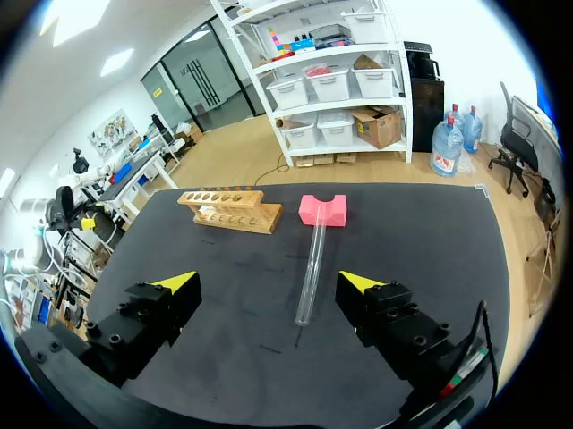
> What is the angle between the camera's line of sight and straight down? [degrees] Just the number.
44
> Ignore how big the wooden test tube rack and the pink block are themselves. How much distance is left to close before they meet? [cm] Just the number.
5.2
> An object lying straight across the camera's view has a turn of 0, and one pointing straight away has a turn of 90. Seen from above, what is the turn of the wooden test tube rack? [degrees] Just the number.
15
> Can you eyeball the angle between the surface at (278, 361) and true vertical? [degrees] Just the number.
90
